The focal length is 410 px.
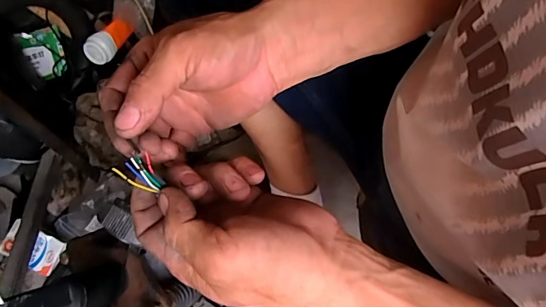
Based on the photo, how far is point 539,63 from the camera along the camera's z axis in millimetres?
240

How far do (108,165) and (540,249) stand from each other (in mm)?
704

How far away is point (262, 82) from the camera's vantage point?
0.984 ft

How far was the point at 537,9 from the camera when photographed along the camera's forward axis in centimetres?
23.7

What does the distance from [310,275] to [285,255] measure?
0.019 metres

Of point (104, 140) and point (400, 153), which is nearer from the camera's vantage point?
point (400, 153)

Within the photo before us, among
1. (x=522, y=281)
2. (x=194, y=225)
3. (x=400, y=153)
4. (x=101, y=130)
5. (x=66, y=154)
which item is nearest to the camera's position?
(x=194, y=225)

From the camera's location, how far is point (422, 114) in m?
0.344

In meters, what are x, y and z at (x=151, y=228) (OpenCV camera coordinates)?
(-0.084, 0.051, 0.272)

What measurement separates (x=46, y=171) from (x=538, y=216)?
611 millimetres

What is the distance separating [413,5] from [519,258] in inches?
8.12

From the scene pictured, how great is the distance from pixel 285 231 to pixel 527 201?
0.157m

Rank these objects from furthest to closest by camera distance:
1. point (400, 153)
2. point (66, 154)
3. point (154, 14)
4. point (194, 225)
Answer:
1. point (154, 14)
2. point (66, 154)
3. point (400, 153)
4. point (194, 225)

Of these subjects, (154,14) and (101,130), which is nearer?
(101,130)

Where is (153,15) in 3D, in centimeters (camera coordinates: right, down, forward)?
(-26.2, -30.1, 87.0)

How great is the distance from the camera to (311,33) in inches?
12.15

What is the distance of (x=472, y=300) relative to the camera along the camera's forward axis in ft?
0.910

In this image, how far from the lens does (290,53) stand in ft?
0.998

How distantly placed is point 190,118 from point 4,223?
2.026 feet

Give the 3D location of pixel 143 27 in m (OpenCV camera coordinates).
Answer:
(-0.278, -0.271, 0.854)

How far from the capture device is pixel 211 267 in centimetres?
22.4

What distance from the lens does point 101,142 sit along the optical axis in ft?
2.530

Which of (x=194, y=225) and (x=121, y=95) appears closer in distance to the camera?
(x=194, y=225)
